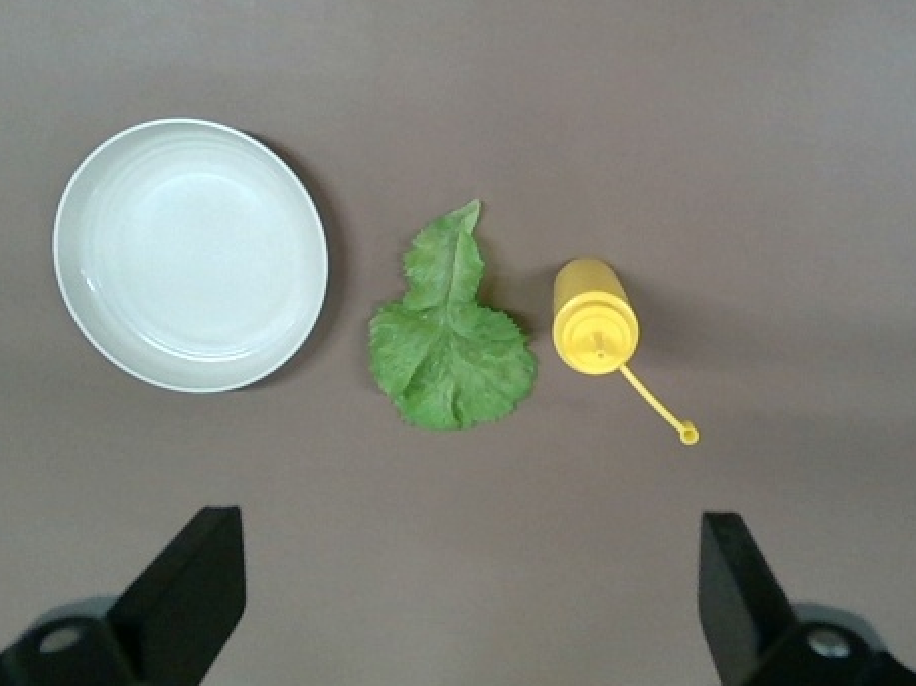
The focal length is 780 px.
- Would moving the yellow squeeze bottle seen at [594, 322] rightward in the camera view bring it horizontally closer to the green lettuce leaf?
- No.
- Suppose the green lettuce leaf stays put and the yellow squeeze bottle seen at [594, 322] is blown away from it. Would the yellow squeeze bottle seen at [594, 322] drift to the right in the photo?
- Yes.
